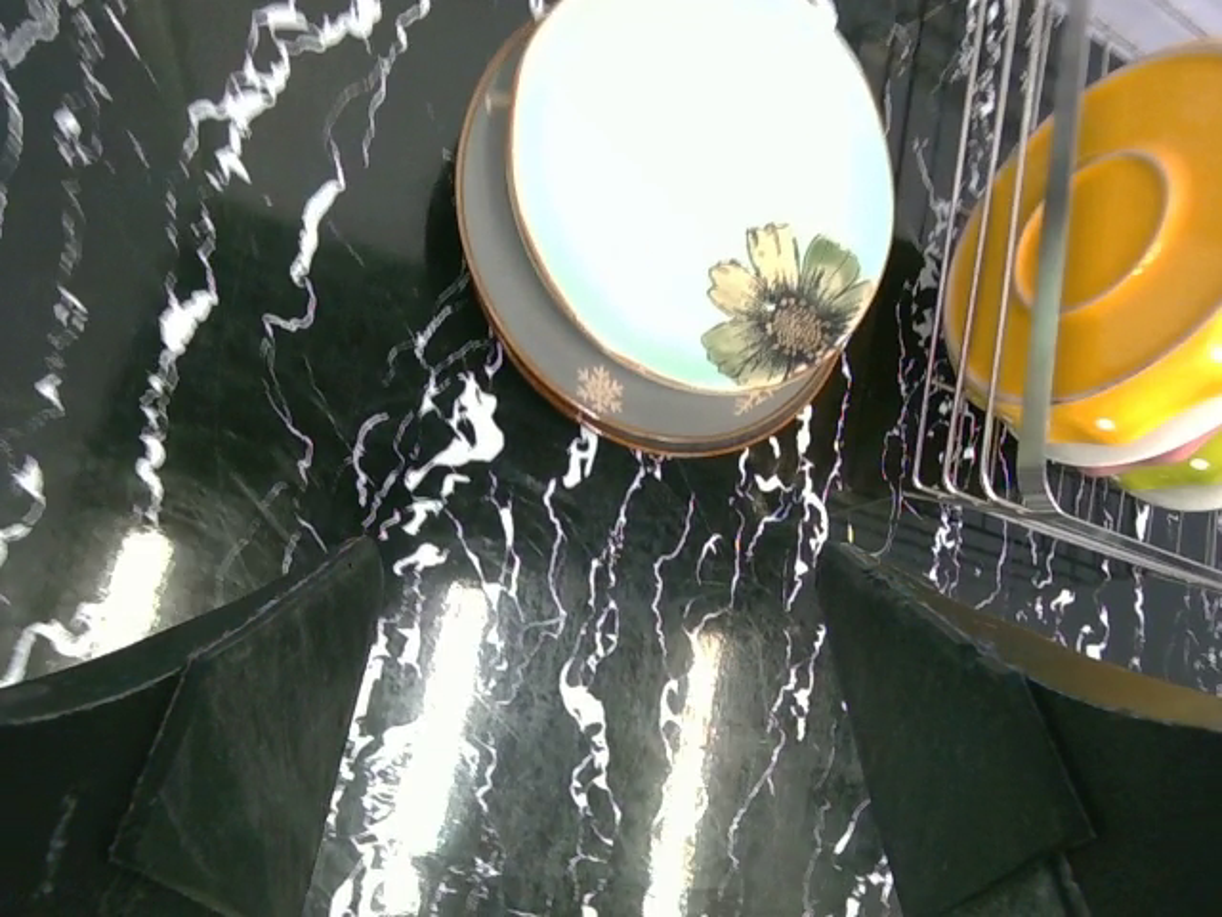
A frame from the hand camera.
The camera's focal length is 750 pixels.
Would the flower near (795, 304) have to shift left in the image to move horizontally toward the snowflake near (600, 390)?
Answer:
Yes
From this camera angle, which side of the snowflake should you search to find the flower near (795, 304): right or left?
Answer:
Right
